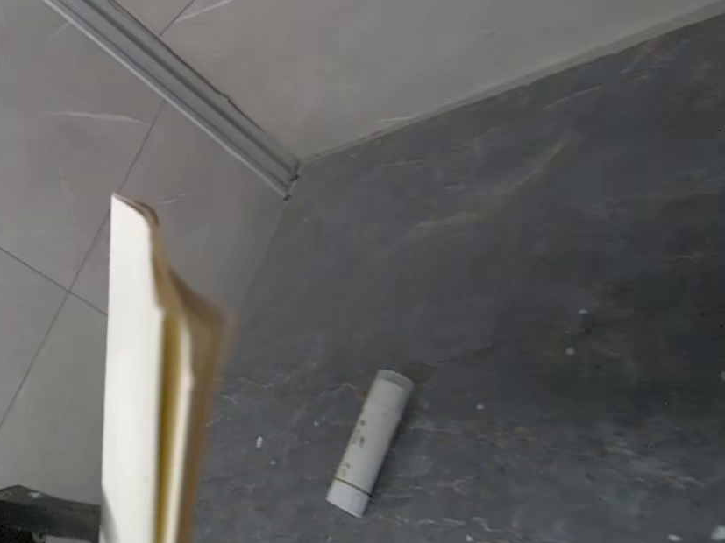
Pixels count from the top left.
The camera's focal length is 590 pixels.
(1) What's the distance from my viewpoint to the small white tube at 368,440? Measure in centimetres. Format: JSON
Solution: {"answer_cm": 42.9}
(2) What's the distance from my viewpoint to pixel 375,150? Measure in centimetres. Format: JSON
Solution: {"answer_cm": 67.3}
(3) What's the distance from my viewpoint to pixel 693,44? Measure in centimetres. Format: JSON
Solution: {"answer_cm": 47.3}
(4) What's the distance from my viewpoint to pixel 126,54? Measure in centimetres. Format: JSON
Solution: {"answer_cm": 70.1}
(5) What's the distance from my viewpoint to pixel 296,74? Measure in centimetres. Format: JSON
Solution: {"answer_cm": 68.4}
(6) What's the distance from my viewpoint to pixel 598,82? Measure in centimetres. Format: JSON
Solution: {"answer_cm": 51.1}
(7) How far is pixel 700,524 located from the small white tube at 368,440? Measure in centimetres. Format: JSON
Solution: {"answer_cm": 17.7}
